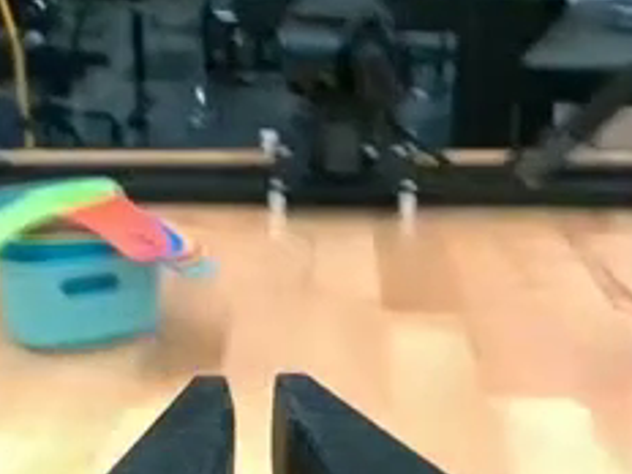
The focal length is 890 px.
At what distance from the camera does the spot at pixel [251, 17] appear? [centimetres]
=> Approximately 121.6 cm.
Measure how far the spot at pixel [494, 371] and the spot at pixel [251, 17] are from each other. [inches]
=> Estimated: 32.7 in.
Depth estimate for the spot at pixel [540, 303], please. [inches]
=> It's 22.9 in away.
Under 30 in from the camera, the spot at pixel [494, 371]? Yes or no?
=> yes
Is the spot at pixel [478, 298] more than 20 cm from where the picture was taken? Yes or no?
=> yes
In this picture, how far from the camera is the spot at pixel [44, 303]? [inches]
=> Looks like 19.0 in.
